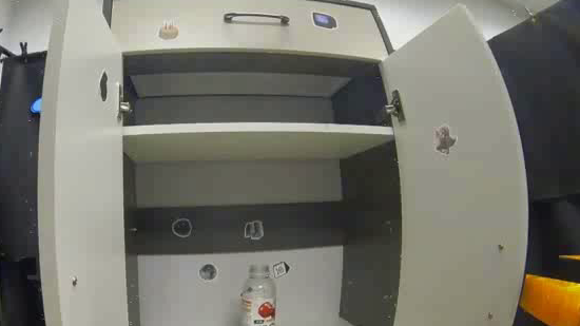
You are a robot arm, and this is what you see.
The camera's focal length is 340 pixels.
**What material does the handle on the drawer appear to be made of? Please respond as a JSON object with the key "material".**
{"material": "metal"}

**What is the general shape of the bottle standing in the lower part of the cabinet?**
Roughly cylindrical, with a narrower neck

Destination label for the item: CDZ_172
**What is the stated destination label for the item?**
The stated destination label is CDZ_172.

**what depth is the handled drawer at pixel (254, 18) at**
roughly 54.4 cm

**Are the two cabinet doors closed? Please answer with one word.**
No

